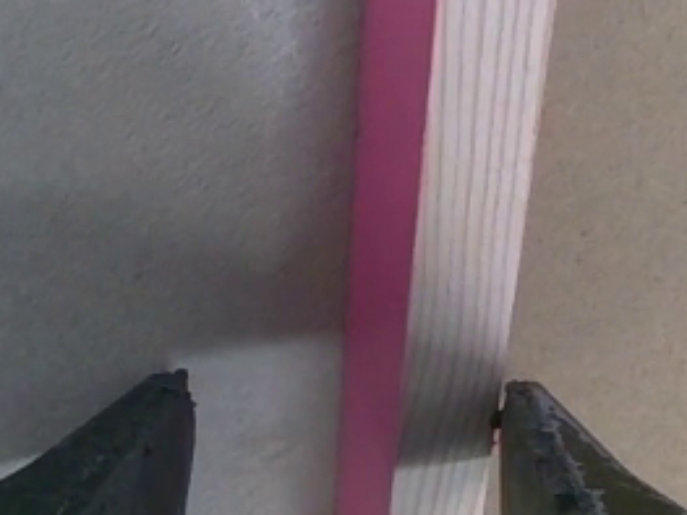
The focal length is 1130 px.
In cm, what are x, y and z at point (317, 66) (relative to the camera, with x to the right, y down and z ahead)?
(-0.3, -2.3, 13.4)

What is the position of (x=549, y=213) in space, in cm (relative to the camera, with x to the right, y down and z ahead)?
(2.9, -0.6, 15.6)

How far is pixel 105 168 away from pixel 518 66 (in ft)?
0.17

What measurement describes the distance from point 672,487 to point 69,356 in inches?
4.63

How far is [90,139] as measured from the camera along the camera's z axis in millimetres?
129

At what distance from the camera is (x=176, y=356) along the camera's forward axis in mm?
149

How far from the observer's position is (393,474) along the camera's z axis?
160 mm

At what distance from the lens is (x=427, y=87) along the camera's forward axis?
132 millimetres

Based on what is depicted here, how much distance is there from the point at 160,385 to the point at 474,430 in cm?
4.9

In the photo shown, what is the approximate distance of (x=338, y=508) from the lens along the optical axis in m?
0.17

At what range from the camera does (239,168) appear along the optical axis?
13.7 centimetres

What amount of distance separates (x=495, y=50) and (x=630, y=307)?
0.193 feet

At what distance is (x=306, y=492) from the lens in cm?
17.0

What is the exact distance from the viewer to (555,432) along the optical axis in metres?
0.12

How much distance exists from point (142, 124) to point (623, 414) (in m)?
0.10

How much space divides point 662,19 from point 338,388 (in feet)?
0.22

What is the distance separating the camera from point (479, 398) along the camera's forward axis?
16.0 cm

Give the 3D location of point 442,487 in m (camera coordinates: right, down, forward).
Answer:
(0.015, 0.034, 0.167)
